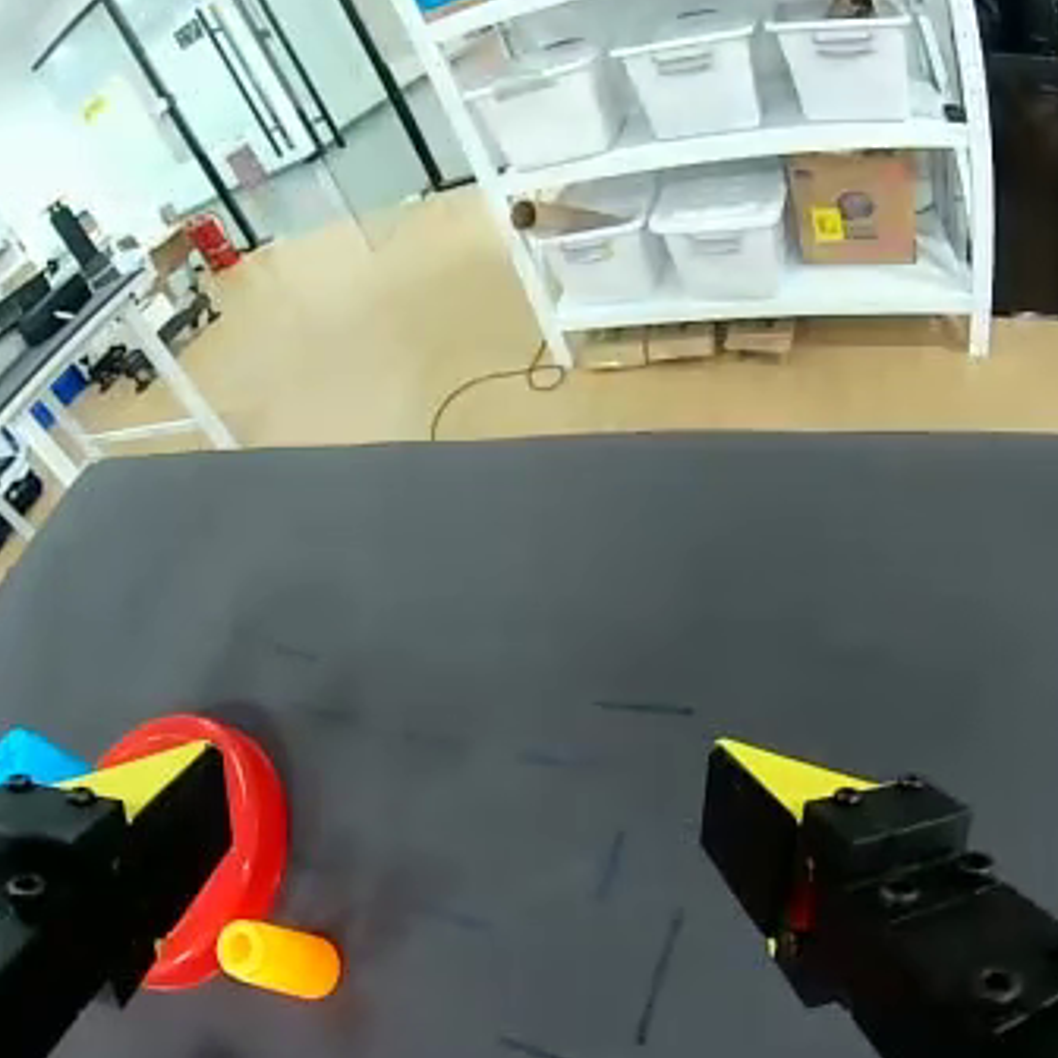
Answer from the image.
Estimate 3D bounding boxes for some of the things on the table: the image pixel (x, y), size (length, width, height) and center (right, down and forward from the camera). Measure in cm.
1. orange plastic cylinder: [256, 952], [3.1, 2.9, 5.2], [-10.1, 18.7, 22.9] cm

